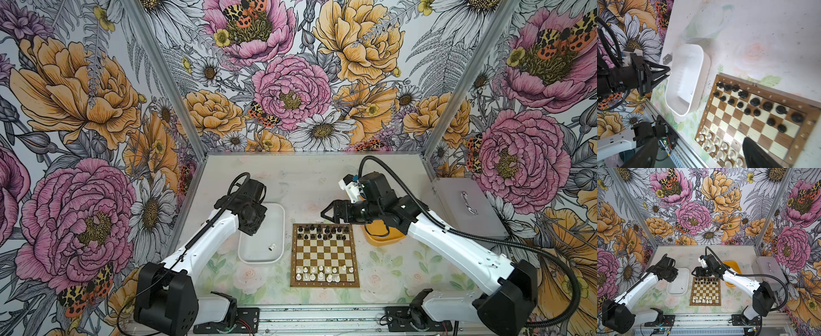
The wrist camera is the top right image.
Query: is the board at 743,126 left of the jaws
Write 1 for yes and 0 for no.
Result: 0
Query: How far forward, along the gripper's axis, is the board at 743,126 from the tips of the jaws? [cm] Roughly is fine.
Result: 12 cm or so.
